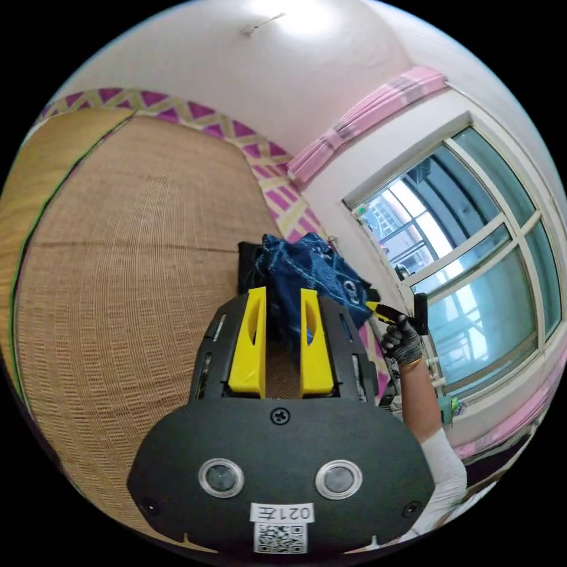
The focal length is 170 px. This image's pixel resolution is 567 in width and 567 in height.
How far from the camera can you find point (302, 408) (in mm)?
48

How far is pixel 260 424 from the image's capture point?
0.140 feet

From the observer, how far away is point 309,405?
0.160 ft

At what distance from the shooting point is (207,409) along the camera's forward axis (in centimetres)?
4.5

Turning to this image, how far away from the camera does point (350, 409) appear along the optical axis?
46 millimetres

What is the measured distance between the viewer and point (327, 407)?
0.156 ft
